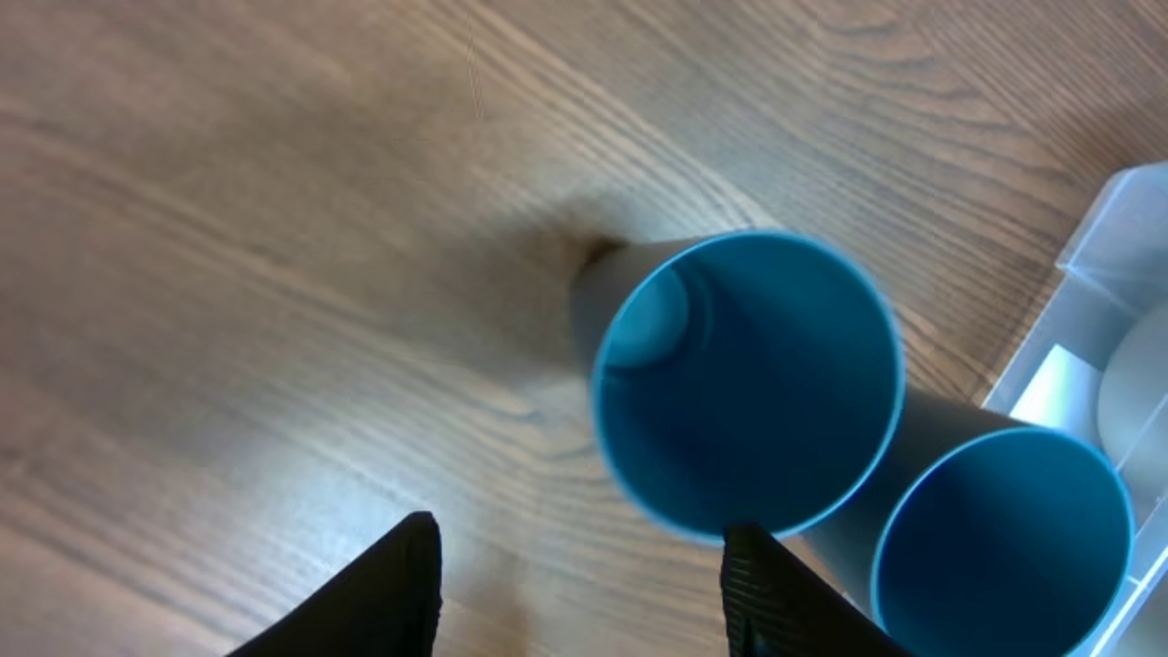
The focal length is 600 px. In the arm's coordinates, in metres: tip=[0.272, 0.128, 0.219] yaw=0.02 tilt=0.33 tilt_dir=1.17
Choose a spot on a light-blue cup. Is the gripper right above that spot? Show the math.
Light-blue cup: at (736, 329)
Spot straight below the gripper: (525, 328)
Error right in the picture ≈ 0.098 m
Error up in the picture ≈ 0.006 m
Picture right, in the arm's axes = (cos(yaw), sin(yaw)) = (cos(0.02), sin(0.02)) = (1.000, 0.020)
Picture up, in the arm's axes = (-sin(yaw), cos(yaw)) = (-0.020, 1.000)
Move = error right × picture right + error up × picture up = 0.098 × (1.000, 0.020) + 0.006 × (-0.020, 1.000) = (0.098, 0.008) m
Target = tip + move = (0.272, 0.128) + (0.098, 0.008) = (0.370, 0.136) m
Distance to move = √(0.098² + 0.008²) = 0.098 m
Lined up (within 0.02 m)? 0.098 ≥ 0.02, so no
